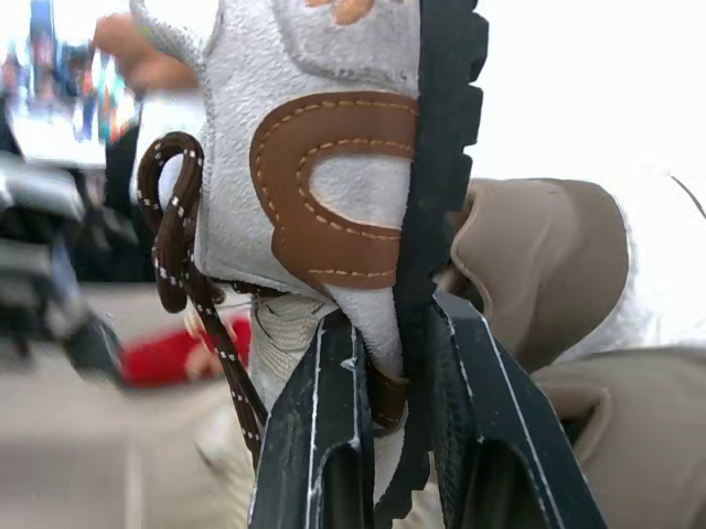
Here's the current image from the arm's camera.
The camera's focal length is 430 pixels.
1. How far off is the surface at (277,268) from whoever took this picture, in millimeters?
About 84 millimeters from the camera.
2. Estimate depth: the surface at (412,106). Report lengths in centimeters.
About 7.4 centimeters.
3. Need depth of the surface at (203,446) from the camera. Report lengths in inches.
Maybe 16.0 inches.
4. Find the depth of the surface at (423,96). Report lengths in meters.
Maybe 0.074 meters.
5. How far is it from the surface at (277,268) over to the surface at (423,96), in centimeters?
Around 4.2 centimeters, point to point.
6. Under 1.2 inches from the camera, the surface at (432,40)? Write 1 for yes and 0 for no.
0
